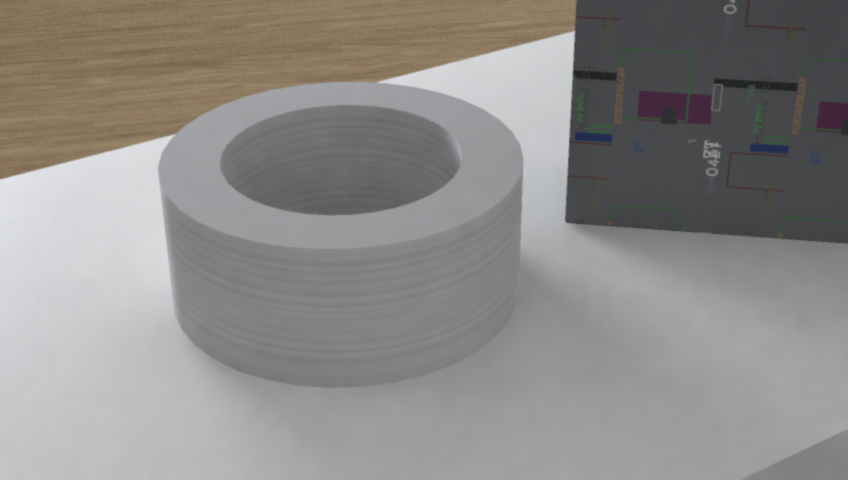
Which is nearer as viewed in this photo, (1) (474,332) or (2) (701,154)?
(1) (474,332)

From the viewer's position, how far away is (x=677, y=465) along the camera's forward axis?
15.13 inches

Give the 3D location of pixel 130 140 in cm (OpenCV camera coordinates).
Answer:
(-61.3, -20.8, 292.6)

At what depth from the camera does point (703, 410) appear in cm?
40.6

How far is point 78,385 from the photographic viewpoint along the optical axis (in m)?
0.418

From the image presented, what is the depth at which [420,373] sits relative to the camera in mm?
420

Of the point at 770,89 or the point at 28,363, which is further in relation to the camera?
the point at 770,89

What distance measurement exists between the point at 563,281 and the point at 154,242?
0.143 meters

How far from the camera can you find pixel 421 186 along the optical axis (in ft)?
1.571

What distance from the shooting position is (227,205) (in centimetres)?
41.4

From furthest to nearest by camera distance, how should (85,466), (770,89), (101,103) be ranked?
1. (101,103)
2. (770,89)
3. (85,466)

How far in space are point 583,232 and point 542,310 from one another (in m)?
0.053

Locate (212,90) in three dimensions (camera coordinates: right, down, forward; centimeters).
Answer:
(-47.4, -33.5, 314.1)

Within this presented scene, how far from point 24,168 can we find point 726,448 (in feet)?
8.512

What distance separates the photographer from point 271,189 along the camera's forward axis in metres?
0.478

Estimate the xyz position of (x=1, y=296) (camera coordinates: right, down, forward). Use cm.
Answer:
(-13.9, 1.9, 46.0)

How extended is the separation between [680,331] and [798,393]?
0.044 meters

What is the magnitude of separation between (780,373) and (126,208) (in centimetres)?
23.9

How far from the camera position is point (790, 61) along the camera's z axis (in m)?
0.456

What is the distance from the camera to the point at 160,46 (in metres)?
3.363

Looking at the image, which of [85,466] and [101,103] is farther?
[101,103]

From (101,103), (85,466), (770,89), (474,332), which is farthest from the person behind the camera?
(101,103)

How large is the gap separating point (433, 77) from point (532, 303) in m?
0.183
